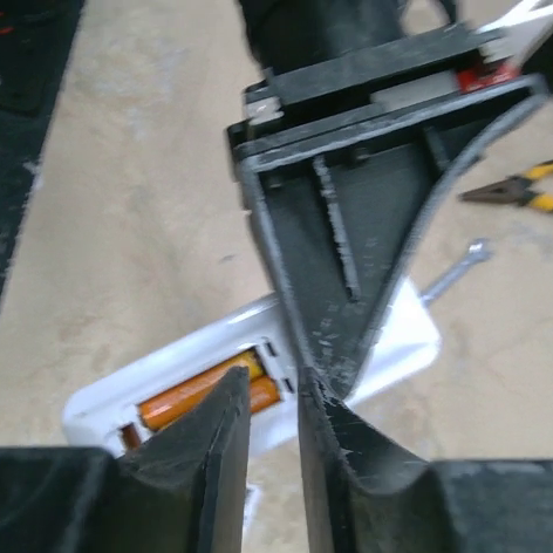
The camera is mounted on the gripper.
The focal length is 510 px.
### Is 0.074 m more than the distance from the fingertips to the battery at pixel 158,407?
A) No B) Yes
B

